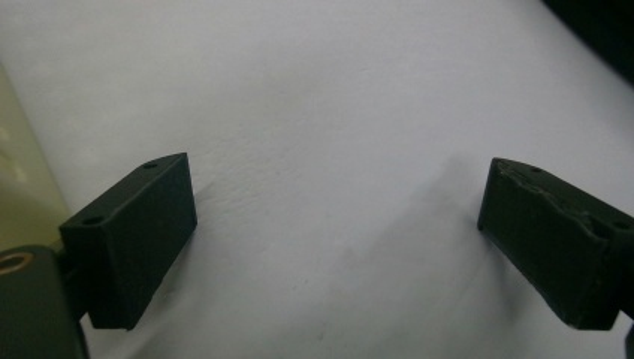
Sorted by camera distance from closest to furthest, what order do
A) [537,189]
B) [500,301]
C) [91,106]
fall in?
[537,189], [500,301], [91,106]

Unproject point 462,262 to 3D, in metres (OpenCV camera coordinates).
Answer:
(0.044, 0.025, 0.097)

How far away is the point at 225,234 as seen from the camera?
3.88 inches

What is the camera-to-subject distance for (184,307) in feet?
0.29

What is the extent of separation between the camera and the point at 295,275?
9.4cm

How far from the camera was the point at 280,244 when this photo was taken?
0.10 meters

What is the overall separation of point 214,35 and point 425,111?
0.09 m

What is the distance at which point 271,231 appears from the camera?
0.325 ft

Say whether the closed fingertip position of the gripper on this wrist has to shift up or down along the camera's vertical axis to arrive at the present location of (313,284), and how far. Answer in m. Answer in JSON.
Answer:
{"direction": "down", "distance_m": 0.028}

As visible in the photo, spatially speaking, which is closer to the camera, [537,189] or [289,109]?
[537,189]

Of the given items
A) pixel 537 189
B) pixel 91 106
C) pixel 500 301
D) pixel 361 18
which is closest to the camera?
pixel 537 189

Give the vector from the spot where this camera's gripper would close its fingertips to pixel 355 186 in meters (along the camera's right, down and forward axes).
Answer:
(0.003, 0.000, -0.005)

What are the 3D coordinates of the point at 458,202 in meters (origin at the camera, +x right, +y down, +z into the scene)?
(0.046, 0.007, 0.105)

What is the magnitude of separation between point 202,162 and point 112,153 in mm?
30

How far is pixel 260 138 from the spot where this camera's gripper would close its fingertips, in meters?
0.03

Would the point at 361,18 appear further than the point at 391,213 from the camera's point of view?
Yes

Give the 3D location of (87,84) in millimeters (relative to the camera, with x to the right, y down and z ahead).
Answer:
(-85, -35, 119)

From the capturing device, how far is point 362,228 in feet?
0.33

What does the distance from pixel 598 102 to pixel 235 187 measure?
141mm

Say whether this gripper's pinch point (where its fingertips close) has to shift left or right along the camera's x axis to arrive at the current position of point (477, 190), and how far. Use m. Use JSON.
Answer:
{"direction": "right", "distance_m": 0.043}

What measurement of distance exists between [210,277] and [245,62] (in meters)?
0.08

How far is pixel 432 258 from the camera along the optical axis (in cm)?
9.7

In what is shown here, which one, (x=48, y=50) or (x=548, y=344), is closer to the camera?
(x=548, y=344)

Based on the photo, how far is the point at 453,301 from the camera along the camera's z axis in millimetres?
92

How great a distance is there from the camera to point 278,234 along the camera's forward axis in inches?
3.89

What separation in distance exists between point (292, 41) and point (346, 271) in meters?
0.09
